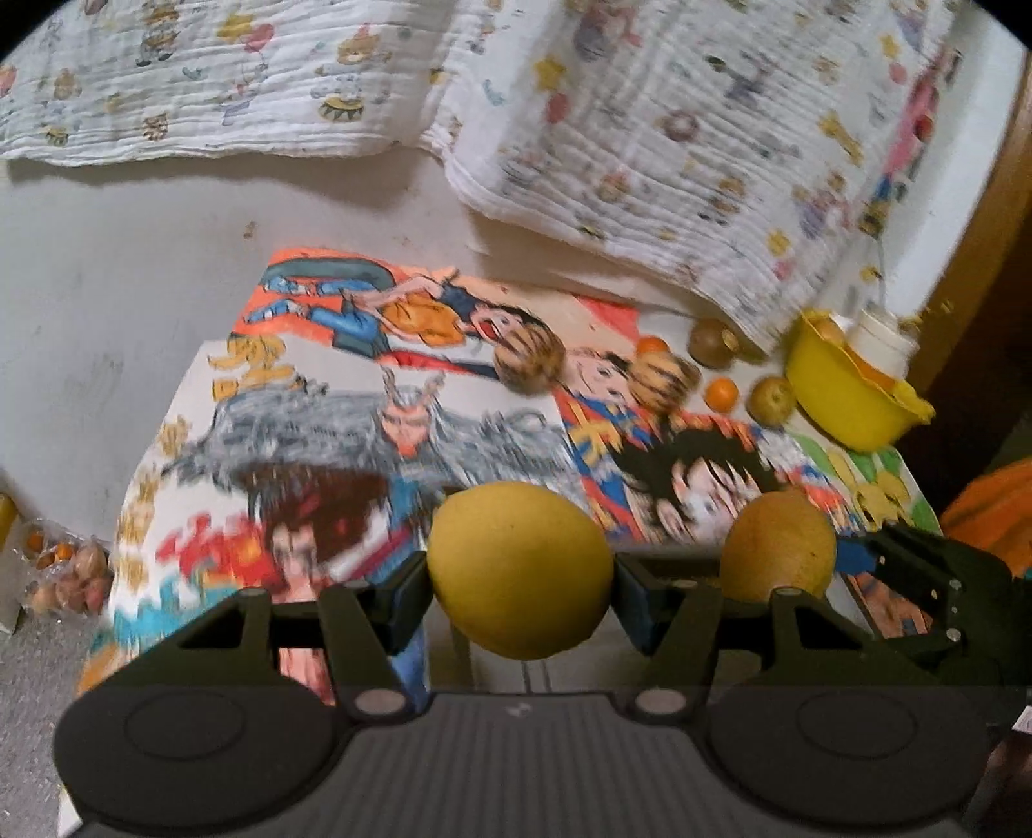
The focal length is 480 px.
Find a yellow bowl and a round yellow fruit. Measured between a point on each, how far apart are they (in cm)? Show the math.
Yellow bowl: pixel (847, 405), depth ≈ 44.0 cm
Round yellow fruit: pixel (521, 565), depth ≈ 12.9 cm
Offset in the image plane ≈ 37.1 cm
Depth offset = 44.0 - 12.9 = 31.1 cm
Total distance = sqrt(offset in the image plane^2 + depth offset^2) = sqrt(37.1^2 + 31.1^2) = 48.4 cm
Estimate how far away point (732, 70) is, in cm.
30.1
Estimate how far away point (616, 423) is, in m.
0.36
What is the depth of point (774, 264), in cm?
43.1
